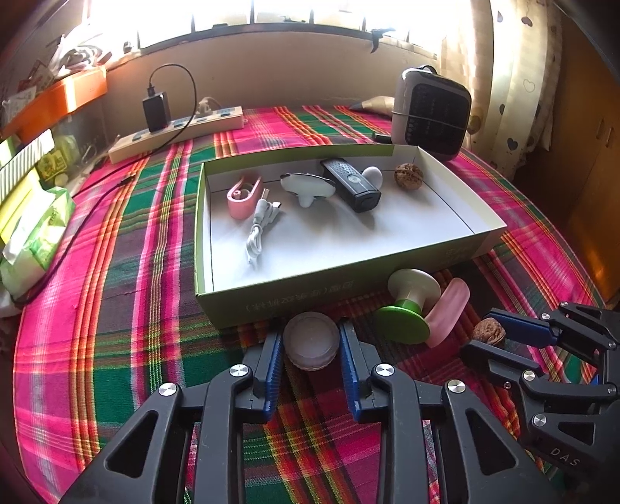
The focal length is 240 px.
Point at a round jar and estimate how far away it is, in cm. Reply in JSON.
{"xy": [311, 340], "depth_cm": 10.8}
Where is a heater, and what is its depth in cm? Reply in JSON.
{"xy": [430, 112], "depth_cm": 24.3}
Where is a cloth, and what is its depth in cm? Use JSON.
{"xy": [116, 271], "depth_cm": 14.7}
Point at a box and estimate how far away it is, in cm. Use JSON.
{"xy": [294, 298], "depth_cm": 12.2}
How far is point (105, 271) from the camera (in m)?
0.15
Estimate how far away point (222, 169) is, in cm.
19.4
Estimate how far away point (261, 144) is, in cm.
28.5
